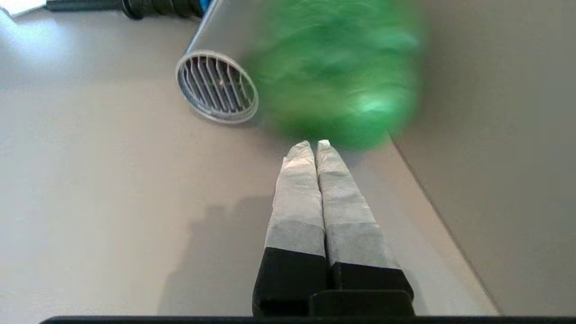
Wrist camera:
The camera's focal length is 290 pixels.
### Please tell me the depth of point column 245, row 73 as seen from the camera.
It's roughly 14.8 cm from the lens.

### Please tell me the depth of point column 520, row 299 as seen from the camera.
It's roughly 11.9 cm from the lens.

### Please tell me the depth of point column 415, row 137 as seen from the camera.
It's roughly 17.2 cm from the lens.

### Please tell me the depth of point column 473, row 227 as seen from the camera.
It's roughly 13.9 cm from the lens.

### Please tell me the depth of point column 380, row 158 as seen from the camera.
It's roughly 17.7 cm from the lens.

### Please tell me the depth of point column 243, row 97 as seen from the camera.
It's roughly 17.2 cm from the lens.

